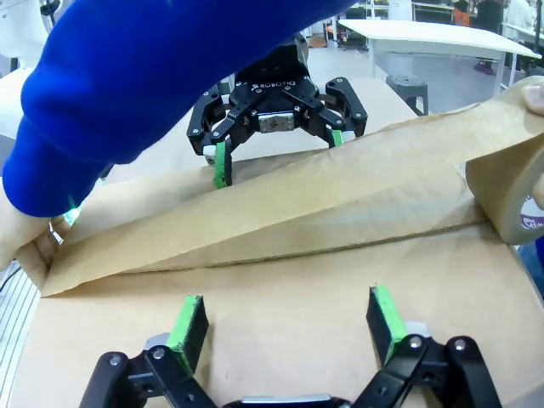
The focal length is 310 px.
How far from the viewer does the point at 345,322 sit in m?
0.16

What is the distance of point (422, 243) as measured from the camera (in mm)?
195

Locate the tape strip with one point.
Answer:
(280,213)

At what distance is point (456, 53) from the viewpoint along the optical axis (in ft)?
4.06

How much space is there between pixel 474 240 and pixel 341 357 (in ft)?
0.42

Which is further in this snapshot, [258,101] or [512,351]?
[258,101]

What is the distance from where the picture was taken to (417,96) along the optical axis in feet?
6.16

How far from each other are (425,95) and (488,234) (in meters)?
2.08

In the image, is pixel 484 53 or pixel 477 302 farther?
pixel 484 53

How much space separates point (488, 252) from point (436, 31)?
5.576 feet

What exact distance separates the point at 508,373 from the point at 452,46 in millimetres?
1620

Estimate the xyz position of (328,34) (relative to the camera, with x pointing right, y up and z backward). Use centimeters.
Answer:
(89.9, 284.1, -433.8)

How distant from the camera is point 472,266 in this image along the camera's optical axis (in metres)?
0.17

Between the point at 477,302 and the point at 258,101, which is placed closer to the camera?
the point at 477,302

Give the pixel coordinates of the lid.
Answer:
(288,308)

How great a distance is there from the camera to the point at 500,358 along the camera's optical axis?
12.1 centimetres

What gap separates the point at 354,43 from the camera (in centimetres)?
402.9

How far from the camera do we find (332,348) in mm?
147

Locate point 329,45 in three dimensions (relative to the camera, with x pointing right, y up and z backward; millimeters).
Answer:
(898, 2621, -4337)
